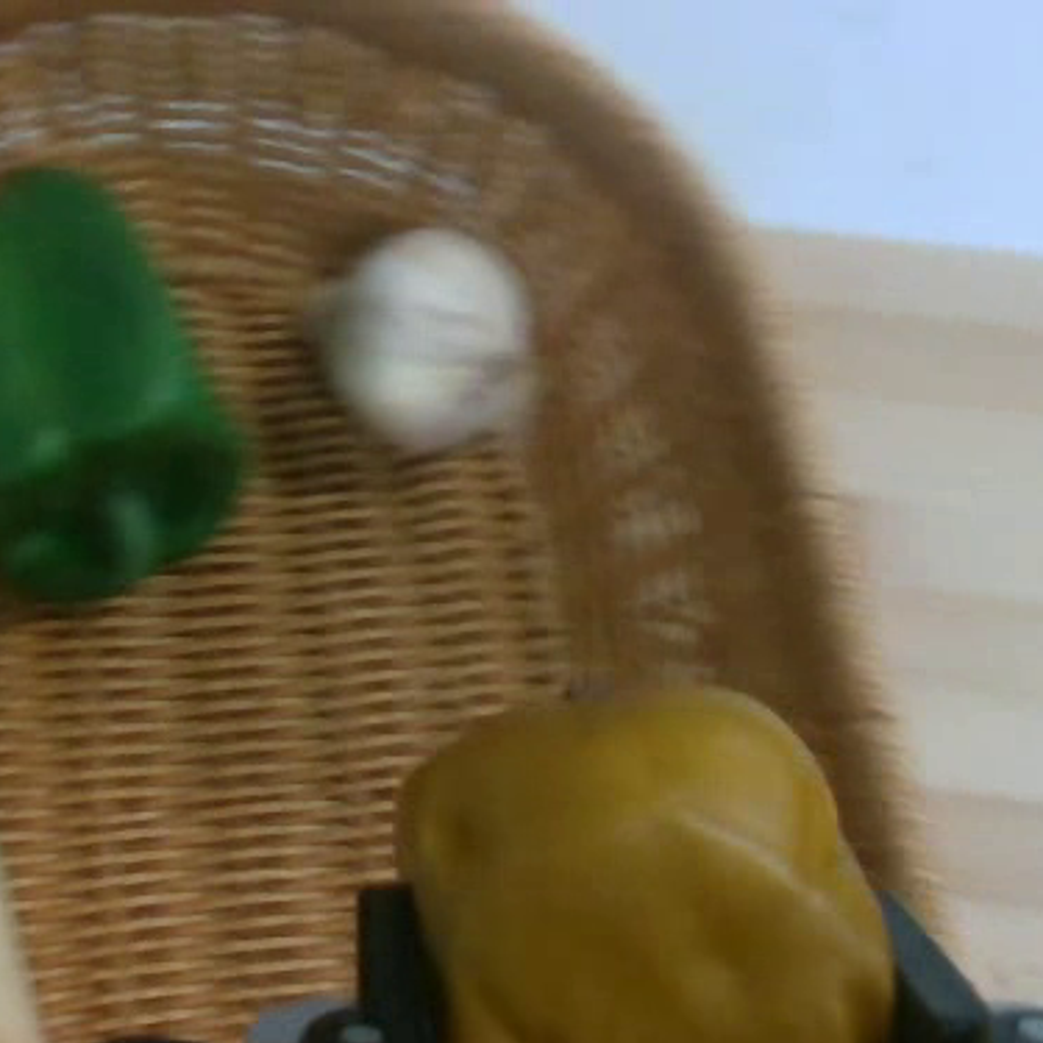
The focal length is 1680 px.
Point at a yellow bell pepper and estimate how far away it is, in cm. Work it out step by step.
Pixel: (652, 930)
Opposite edges: (450, 1003), (885, 939)
Size in pixels = √((885 − 450)² + (1003 − 939)²) = 440 px
Actual size ≈ 4.0 cm
Distance = focal length × actual size / size in pixels = 1680 × 4.0 / 440 = 15.3 cm
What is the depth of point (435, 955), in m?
0.158
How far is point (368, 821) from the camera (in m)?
0.382
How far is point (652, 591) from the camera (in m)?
0.382
